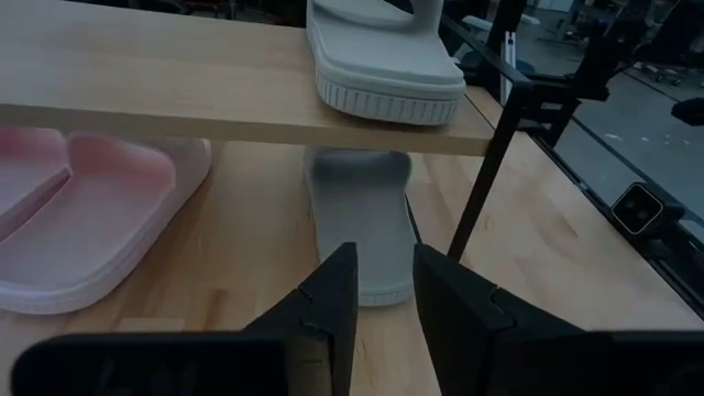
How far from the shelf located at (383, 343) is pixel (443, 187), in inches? ~8.7 inches
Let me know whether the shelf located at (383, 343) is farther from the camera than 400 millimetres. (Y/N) N
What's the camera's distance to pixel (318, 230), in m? ~0.333 metres
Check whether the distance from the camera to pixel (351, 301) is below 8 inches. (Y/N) Y
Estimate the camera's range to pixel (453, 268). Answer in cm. ~8.3 centimetres
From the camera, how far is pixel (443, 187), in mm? ~419 millimetres
